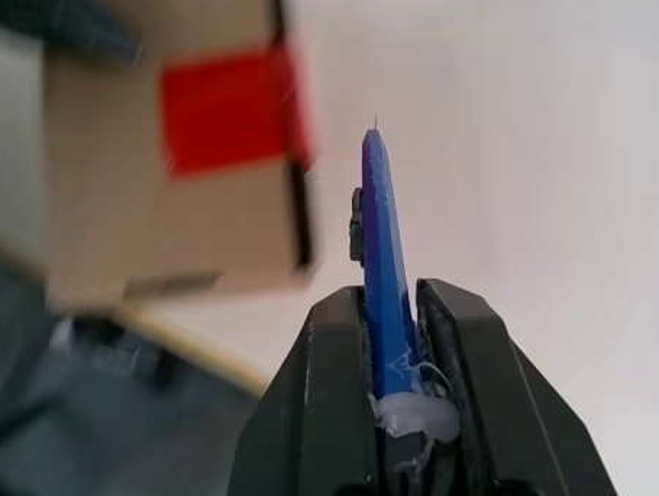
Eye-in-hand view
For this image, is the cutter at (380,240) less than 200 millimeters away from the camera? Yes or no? Yes
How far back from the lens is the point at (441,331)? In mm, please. 76
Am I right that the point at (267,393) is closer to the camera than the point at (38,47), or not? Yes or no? Yes
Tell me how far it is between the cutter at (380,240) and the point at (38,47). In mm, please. 138
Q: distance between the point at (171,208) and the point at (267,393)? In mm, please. 108
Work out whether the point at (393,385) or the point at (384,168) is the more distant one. point at (384,168)
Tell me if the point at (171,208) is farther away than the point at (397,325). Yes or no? Yes
